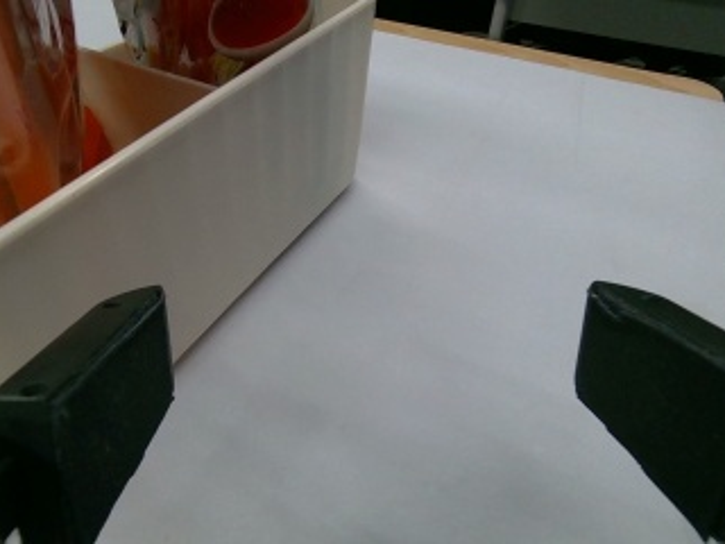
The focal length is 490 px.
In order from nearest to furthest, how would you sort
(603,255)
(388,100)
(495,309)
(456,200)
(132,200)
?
(132,200)
(495,309)
(603,255)
(456,200)
(388,100)

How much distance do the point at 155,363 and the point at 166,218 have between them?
62 millimetres

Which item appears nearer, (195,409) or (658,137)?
(195,409)

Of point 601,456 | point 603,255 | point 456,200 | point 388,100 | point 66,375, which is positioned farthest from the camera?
point 388,100

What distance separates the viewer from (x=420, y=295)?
20.5 centimetres

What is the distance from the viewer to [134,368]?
7.1cm

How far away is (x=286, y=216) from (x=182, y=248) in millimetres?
59

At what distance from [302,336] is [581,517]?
0.352ft

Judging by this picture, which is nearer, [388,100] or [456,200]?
[456,200]

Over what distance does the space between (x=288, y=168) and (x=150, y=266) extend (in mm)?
67

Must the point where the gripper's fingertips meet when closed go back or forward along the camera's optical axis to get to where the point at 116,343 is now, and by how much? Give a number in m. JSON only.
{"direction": "back", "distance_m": 0.046}

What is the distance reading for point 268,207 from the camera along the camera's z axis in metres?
0.18

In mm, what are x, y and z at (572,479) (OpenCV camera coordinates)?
(65, 65, 157)

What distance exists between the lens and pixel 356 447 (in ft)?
0.52

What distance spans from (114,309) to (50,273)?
0.04 meters

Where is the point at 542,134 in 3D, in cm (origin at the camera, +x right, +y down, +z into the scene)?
(10.5, -8.0, 29.4)

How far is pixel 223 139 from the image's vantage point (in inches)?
5.35

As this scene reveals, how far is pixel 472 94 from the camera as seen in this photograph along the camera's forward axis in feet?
1.07

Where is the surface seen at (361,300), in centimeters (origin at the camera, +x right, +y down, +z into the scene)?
(-0.1, 1.2, 20.2)

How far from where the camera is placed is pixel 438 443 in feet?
0.53

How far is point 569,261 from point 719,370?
16.2 centimetres

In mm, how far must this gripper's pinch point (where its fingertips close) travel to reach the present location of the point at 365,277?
98

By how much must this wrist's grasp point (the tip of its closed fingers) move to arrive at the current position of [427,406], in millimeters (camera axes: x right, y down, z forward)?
(20, 40, 58)

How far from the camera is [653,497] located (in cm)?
15.5

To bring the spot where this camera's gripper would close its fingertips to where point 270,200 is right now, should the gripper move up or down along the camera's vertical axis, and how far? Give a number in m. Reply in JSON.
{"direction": "up", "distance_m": 0.032}

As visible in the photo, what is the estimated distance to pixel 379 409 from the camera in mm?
169
